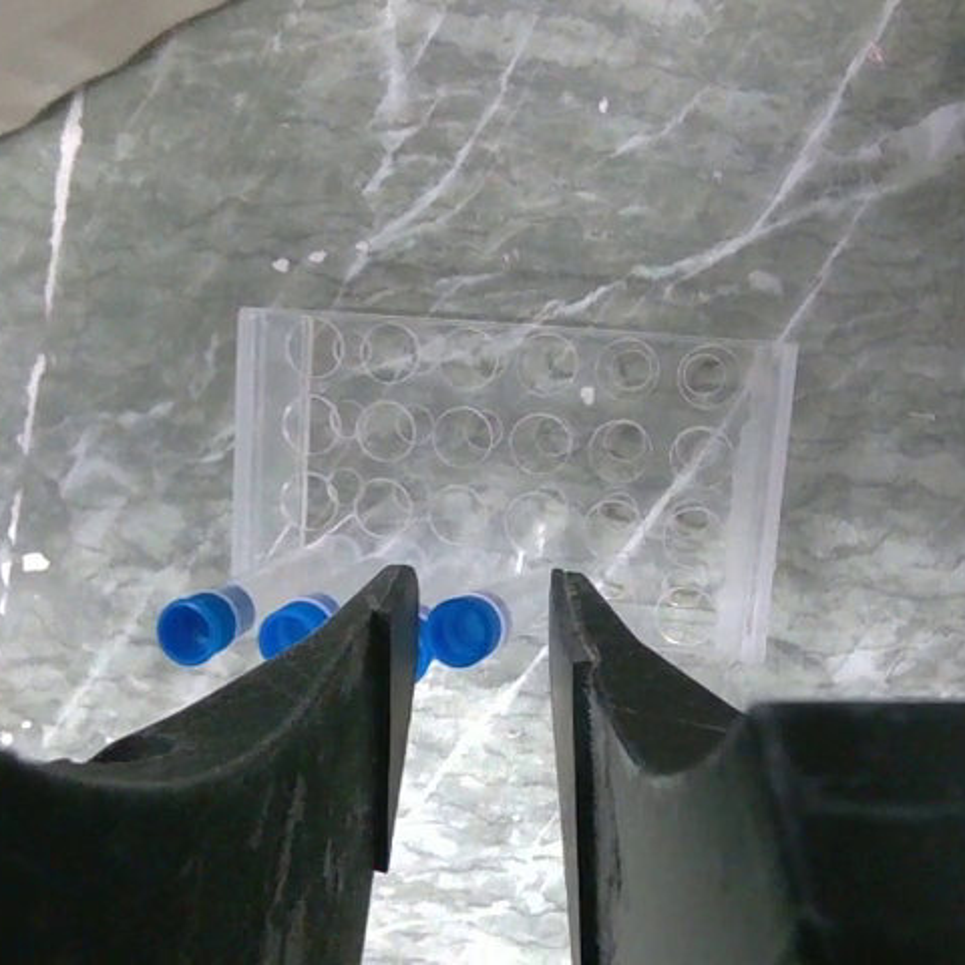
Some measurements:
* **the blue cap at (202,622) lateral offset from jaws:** 5 centimetres to the left
